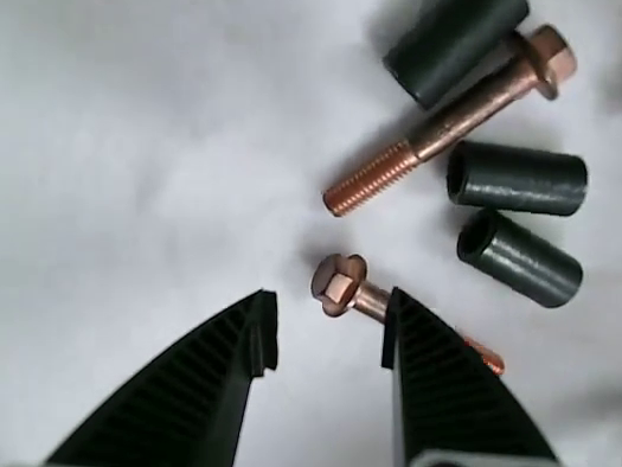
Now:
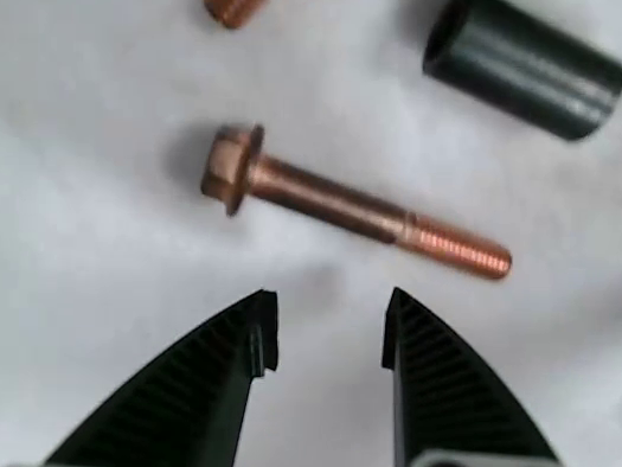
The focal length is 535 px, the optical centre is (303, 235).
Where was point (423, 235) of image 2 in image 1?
hidden
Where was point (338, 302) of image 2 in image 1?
[380, 394]
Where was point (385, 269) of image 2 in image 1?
hidden
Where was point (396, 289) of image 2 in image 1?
on the gripper
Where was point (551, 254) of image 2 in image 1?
[529, 369]
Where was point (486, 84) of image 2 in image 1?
[502, 274]
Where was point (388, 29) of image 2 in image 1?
[435, 221]
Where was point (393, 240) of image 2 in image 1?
hidden
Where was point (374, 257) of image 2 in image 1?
hidden
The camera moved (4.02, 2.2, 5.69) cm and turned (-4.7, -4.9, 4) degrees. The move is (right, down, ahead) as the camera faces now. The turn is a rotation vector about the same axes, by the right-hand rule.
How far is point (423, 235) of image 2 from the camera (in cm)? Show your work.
Match in image 1: hidden, so can't triangulate
Estimated depth ≈ 12.9 cm
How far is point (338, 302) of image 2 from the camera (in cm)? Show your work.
Match in image 1: (380, 394)
Lens distortion: small
Without the rotation = (380, 394) rotated by (4.7, 4.9, -4) degrees = (435, 342)
Disparity in x = 435 - 338 = 97 px
Pixels from centre = 435 - 303 = 132 px
Depth = (focal length · move right - pixels from centre · move ahead) / disparity = (535 · 4.02 - 132 · 5.69) / 97 = (2150.7 - 751.08) / 97 = 1399.62 / 97 = 14.4 cm
